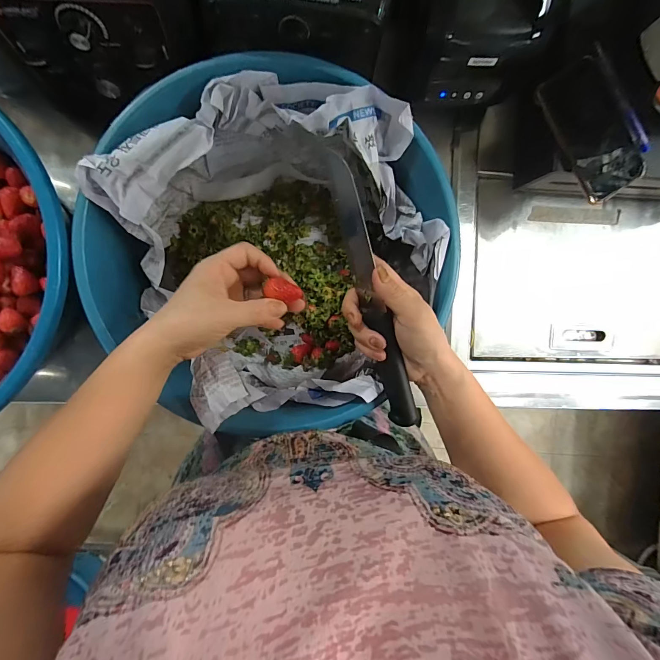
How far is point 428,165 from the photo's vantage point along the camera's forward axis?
347mm

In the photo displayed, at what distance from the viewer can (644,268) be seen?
1.869ft

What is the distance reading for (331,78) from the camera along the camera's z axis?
32.4cm

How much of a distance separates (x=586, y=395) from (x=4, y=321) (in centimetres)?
104.7

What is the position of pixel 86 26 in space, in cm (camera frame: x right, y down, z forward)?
(-21.6, -26.9, 29.0)

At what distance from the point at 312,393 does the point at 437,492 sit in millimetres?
201

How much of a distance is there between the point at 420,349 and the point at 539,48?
0.380 metres

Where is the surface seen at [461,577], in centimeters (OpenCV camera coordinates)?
(6.4, 12.0, 17.0)

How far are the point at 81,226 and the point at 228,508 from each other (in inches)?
11.63

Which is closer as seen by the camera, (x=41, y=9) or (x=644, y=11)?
(x=41, y=9)

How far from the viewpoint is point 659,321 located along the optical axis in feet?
1.872

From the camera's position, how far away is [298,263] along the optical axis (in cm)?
45.6

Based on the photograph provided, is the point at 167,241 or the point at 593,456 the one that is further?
the point at 593,456

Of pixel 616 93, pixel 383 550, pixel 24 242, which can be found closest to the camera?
pixel 383 550

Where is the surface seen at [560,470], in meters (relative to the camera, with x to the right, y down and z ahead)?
(0.909, 0.558, 1.393)

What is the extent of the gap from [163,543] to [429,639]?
13.4cm

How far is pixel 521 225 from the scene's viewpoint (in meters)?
0.532

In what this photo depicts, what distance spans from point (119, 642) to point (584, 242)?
69.4cm

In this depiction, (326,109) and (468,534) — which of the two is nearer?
(468,534)

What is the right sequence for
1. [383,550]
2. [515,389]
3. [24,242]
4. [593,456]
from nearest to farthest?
[383,550]
[24,242]
[515,389]
[593,456]

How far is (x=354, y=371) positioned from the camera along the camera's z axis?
0.385m

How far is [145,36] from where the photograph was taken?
31.2cm

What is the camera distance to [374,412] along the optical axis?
38.4 centimetres
